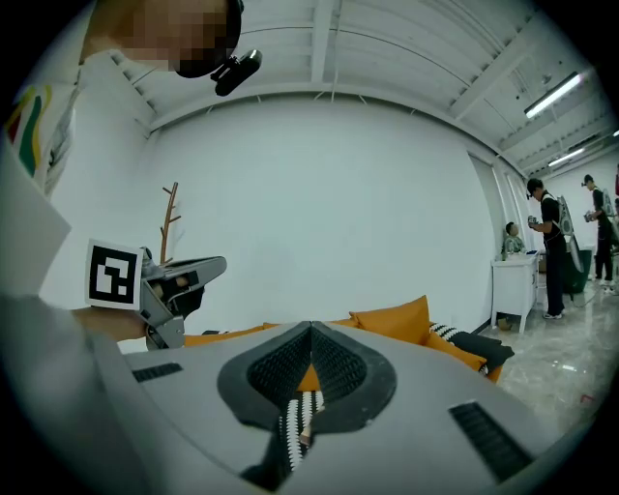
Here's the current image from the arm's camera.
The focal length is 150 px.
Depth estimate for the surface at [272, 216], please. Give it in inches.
It's about 37.4 in away.
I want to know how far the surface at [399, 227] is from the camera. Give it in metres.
1.009 m from the camera.
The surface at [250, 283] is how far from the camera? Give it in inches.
The surface at [250, 283] sits about 34.7 in away.
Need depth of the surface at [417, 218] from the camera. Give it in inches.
It's 40.7 in away.
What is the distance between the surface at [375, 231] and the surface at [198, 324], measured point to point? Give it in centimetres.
About 142.7 cm, straight-line.
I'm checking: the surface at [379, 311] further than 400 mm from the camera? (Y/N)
Y
